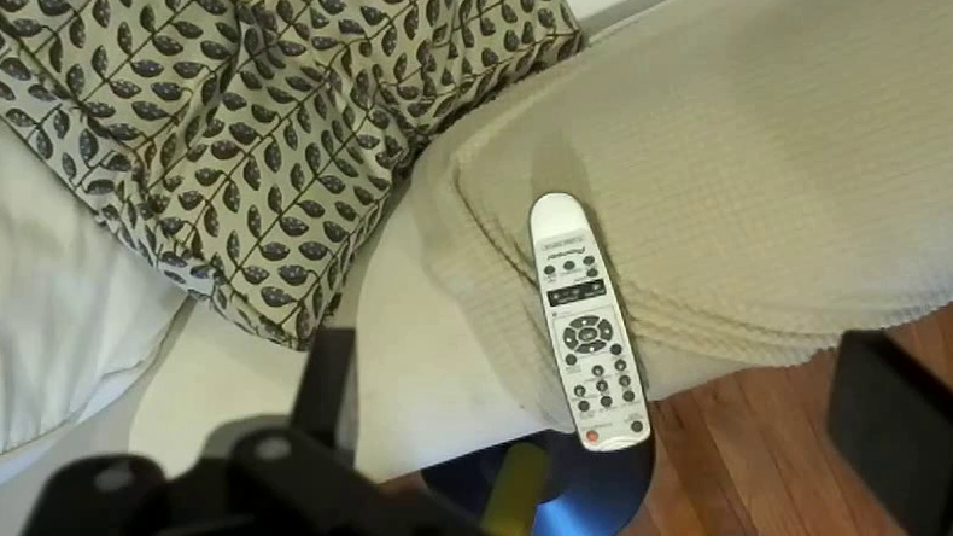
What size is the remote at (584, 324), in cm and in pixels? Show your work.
Real size ≈ 16.6 cm
Edges: (548, 193), (619, 448)
Apparent size = sqrt((619 - 548)^2 + (448 - 193)^2) = 265 px
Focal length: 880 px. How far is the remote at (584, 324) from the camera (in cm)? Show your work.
Distance = focal length * real size / apparent size = 880 * 16.6 / 265 = 55.1 cm
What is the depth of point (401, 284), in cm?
60.1
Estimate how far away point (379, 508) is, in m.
0.095
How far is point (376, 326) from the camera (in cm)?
60.4
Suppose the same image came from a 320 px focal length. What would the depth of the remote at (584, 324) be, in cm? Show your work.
Distance = focal length * real size / apparent size = 320 * 16.6 / 265 = 20.0 cm
